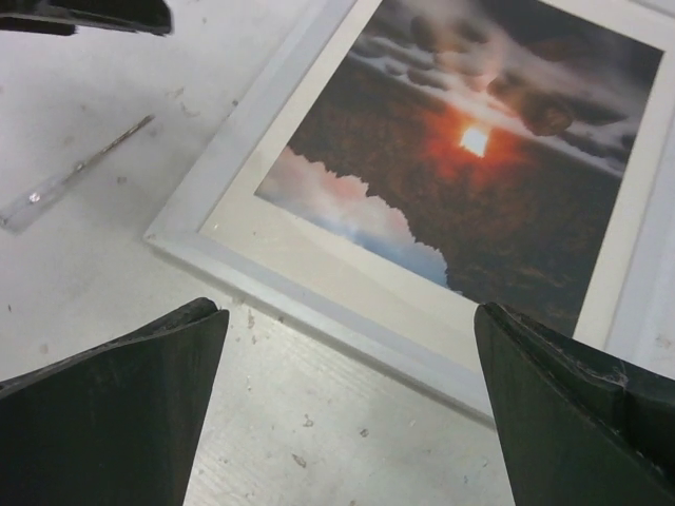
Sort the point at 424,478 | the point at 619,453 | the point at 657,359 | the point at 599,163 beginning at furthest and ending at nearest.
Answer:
1. the point at 599,163
2. the point at 657,359
3. the point at 424,478
4. the point at 619,453

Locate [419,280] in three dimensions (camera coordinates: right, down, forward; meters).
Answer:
(0.060, 0.020, 0.331)

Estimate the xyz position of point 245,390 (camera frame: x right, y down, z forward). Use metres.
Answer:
(-0.061, 0.091, 0.306)

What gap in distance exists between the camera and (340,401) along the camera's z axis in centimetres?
30.5

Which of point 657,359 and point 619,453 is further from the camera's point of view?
point 657,359

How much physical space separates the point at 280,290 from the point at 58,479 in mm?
261

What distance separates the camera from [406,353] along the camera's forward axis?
0.314m

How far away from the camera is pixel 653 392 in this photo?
2.74 inches

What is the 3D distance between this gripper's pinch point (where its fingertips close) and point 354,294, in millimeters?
179

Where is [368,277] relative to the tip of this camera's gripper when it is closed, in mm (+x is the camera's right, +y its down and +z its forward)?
(19, 0, 182)

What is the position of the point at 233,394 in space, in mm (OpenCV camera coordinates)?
(-68, 94, 306)

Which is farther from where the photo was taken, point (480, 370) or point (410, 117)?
point (410, 117)

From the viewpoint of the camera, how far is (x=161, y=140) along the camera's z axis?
0.370 metres

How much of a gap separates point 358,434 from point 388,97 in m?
0.267

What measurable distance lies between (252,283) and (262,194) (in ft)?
0.231

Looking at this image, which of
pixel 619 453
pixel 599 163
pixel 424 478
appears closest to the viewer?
pixel 619 453

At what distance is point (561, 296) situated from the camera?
1.079 feet

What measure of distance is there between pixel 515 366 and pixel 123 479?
3.49 inches

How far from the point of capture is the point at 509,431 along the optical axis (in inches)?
4.56

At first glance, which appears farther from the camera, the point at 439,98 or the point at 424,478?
the point at 439,98

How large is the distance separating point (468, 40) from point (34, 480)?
1.450 feet

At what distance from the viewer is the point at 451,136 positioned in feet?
1.226

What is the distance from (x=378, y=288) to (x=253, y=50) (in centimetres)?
23.9

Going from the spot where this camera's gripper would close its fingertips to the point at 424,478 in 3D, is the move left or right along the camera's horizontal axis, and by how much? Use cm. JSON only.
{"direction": "right", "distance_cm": 5.2}

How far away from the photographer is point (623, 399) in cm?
6.8

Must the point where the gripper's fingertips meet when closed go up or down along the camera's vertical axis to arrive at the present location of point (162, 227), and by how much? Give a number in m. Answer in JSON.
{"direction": "up", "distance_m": 0.037}

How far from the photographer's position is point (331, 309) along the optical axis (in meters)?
0.325
